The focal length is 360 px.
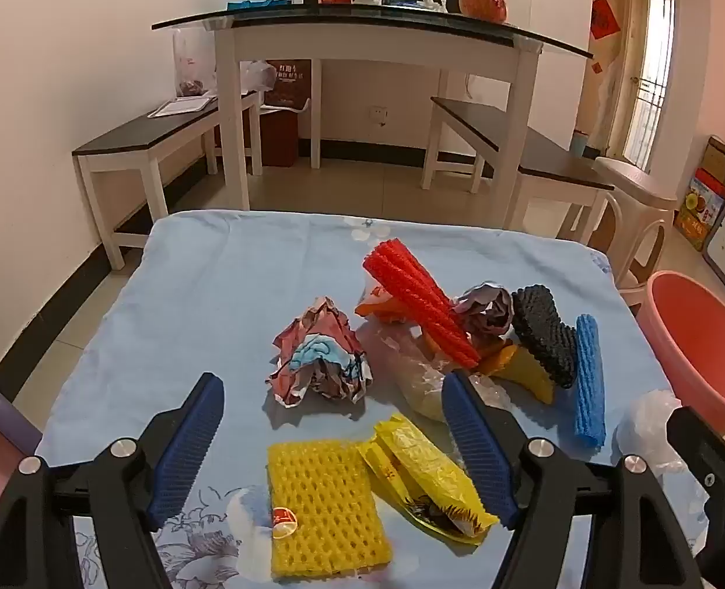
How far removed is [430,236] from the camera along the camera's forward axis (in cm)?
37.5

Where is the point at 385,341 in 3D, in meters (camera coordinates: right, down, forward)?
(0.015, 0.029, 0.223)

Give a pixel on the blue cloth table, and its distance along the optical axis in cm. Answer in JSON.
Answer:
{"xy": [192, 305], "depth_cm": 28.2}

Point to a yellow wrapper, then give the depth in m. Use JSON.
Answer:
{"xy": [425, 480], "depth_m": 0.172}

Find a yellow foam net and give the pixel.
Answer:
(326,509)

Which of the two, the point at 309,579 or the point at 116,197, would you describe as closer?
the point at 309,579

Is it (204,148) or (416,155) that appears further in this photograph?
(416,155)

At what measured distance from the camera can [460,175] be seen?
1.807 metres

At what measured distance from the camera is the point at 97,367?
218mm

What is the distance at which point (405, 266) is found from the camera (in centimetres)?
21.2

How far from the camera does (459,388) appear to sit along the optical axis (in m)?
0.100

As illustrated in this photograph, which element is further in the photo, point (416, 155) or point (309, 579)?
point (416, 155)

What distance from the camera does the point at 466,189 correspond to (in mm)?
1684

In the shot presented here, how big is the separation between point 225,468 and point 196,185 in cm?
165.5

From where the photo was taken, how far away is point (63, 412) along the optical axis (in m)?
0.181

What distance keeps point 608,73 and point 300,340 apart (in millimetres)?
3584

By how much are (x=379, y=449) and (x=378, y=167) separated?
1774mm

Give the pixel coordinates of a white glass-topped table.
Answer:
(367, 31)

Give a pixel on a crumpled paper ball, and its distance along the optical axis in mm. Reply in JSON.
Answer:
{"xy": [320, 357], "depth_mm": 209}

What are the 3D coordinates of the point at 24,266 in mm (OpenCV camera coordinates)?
(-886, -64, 629)

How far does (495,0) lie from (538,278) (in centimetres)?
43.8

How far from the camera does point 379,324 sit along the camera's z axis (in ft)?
0.953
